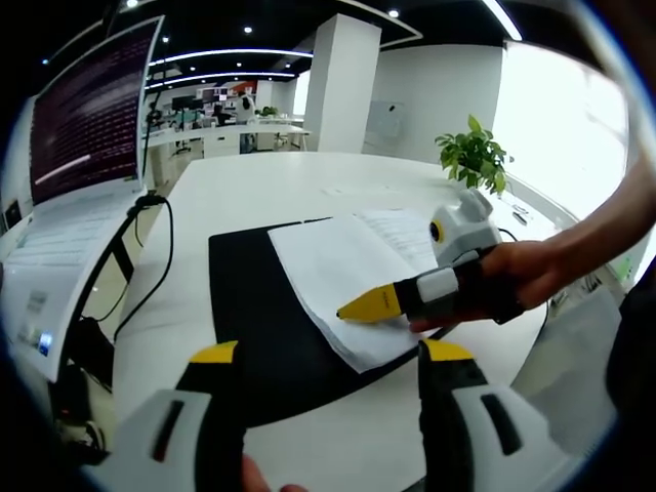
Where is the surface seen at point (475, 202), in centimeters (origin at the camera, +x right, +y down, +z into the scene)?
(15.4, -4.7, 19.0)

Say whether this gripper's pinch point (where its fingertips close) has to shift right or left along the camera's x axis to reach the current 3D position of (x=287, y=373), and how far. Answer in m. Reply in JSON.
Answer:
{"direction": "left", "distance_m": 0.046}

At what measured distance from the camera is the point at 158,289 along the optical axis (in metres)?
0.233

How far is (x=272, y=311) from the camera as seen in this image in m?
0.246

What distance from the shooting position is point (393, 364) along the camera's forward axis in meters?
0.204

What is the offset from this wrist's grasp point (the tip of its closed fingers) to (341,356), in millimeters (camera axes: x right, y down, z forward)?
(8, 57, 91)

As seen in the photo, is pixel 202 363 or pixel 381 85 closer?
pixel 202 363

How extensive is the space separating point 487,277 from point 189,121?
6065 millimetres

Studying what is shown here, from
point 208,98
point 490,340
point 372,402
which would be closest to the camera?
point 372,402

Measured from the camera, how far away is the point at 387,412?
0.158 metres

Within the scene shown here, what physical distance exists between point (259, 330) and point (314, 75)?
3345 millimetres

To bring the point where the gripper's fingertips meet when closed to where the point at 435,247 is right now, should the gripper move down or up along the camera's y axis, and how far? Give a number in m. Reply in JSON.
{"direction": "up", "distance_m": 0.057}

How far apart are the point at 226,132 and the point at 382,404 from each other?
2.448 metres

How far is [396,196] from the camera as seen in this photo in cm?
64.8

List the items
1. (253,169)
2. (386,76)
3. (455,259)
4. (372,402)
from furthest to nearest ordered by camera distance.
(386,76) > (253,169) > (455,259) > (372,402)

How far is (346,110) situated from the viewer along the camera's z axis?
254.4 cm

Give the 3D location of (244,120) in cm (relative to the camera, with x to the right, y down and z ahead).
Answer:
(-166.8, -243.2, 342.5)

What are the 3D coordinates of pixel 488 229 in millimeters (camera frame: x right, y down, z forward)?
(163, -18, 180)

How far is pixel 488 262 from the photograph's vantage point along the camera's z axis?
16.8cm

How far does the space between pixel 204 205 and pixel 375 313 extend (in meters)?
0.462

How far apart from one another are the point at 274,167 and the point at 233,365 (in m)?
0.773

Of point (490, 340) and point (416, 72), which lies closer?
point (490, 340)

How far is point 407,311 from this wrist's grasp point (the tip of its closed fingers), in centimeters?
9.6

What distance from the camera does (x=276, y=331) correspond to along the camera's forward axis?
8.80 inches

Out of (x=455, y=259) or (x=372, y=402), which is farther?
(x=455, y=259)

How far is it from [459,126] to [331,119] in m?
1.700

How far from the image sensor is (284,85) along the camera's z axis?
5.797 meters
